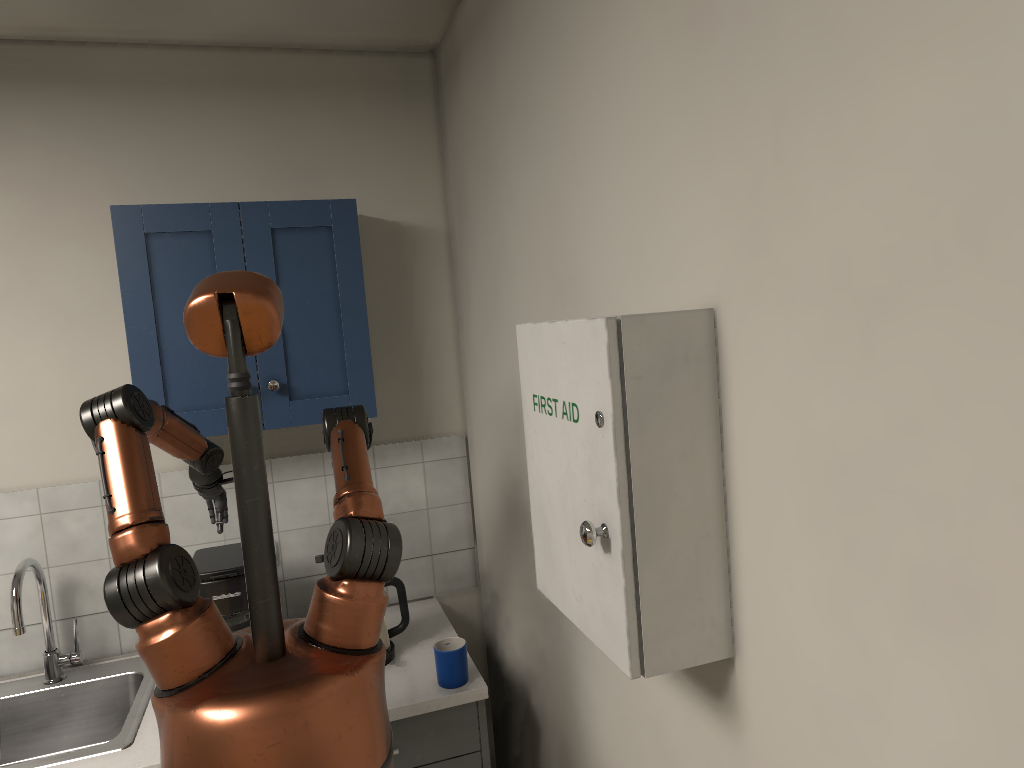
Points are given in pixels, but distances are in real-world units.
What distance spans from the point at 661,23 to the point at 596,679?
1.174 m

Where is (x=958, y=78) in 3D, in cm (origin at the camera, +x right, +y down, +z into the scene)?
(34.9, -23.9, 56.4)

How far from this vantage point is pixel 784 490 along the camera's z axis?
2.689 feet

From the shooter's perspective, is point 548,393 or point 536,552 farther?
point 536,552

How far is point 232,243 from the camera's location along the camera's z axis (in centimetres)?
185.9

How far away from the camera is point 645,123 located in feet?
3.387

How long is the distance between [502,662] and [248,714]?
1207mm

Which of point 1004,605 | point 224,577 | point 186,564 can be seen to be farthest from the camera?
point 224,577

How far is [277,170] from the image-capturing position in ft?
6.857

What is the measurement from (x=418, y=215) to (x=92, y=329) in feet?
3.172

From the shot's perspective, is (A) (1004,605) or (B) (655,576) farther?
(B) (655,576)

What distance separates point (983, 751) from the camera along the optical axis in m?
0.605

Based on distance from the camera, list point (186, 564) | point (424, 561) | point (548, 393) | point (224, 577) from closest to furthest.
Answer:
1. point (548, 393)
2. point (186, 564)
3. point (224, 577)
4. point (424, 561)

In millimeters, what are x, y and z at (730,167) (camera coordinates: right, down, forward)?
(258, -256, 854)

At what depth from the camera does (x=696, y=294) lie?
0.951 meters

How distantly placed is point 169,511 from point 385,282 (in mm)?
905

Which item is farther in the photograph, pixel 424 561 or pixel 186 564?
pixel 424 561

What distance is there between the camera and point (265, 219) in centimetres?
188.0

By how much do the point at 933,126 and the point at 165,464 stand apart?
2.018 metres

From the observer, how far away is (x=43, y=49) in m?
1.901

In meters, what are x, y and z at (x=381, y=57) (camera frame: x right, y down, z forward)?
(-0.390, -0.977, 2.159)

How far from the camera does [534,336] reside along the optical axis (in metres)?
1.124

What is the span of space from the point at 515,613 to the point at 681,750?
2.913 ft
